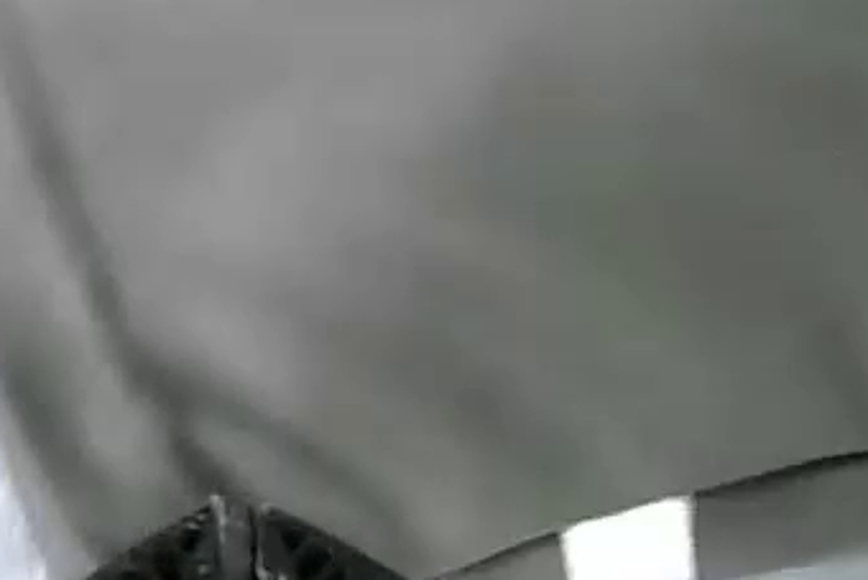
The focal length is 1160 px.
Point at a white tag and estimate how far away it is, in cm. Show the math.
Position in the image: (629, 545)
Edges: (560, 552), (692, 542)
Apparent size = sqrt((692 - 560)^2 + (552 - 542)^2) = 132 px
Physical size ≈ 1.7 cm
Depth = focal length * physical size / apparent size = 1160 * 1.7 / 132 = 14.9 cm
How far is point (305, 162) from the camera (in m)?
0.142
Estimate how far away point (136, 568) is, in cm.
11.3
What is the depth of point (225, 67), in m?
0.144
